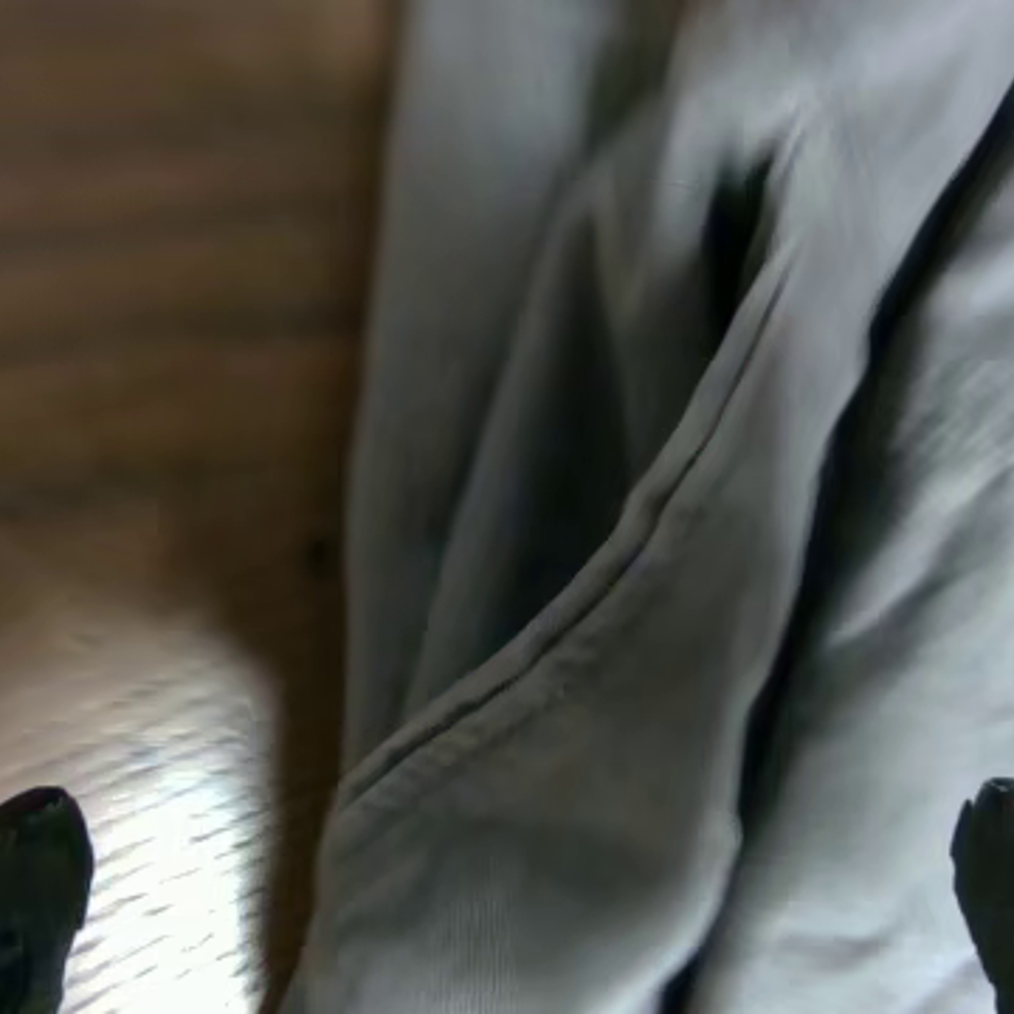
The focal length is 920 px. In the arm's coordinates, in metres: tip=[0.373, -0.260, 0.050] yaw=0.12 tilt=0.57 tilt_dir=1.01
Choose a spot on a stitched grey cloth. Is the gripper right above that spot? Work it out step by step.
Stitched grey cloth: at (885, 502)
Going straight down, the gripper lands at: (400, 720)
Offset right in the image ≈ 0.103 m
Offset up in the image ≈ 0.034 m
Image right, in the arm's axes = (cos(yaw), sin(yaw)) = (cos(0.12), sin(0.12)) = (0.993, 0.120)
Image up, in the arm's axes = (-sin(yaw), cos(yaw)) = (-0.120, 0.993)
Move = offset right * image right + offset up * image up = 0.103 * (0.993, 0.120) + 0.034 * (-0.120, 0.993) = (0.098, 0.046) m
New position = tip + move = (0.373, -0.260) + (0.098, 0.046) = (0.471, -0.214) m
Length of the move = sqrt(0.098^2 + 0.046^2) = 0.108 m
Lined up (within 0.02 m)? 0.108 >= 0.02, so no
